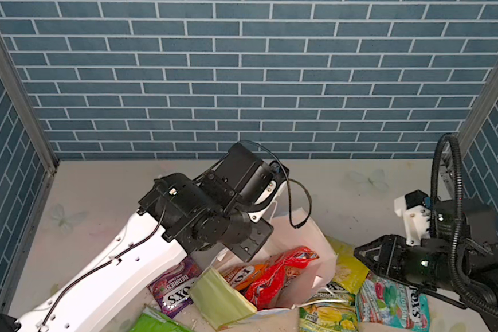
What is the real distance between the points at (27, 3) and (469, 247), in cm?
96.7
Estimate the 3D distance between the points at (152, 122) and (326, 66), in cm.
48.6
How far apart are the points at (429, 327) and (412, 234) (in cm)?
38.1
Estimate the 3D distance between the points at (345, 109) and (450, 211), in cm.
64.3
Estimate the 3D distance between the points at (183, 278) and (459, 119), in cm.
86.6
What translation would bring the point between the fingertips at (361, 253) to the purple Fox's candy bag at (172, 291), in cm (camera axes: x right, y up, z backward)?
-35.8, -11.2, -21.4
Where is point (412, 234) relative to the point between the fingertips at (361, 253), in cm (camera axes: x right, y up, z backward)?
5.6, 4.0, 8.0
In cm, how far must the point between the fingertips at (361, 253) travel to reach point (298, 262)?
13.1
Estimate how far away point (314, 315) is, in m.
0.903
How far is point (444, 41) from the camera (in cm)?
98.5
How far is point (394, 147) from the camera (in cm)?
123.9
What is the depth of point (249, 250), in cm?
62.0
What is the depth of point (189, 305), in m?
0.932
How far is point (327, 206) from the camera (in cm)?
113.0
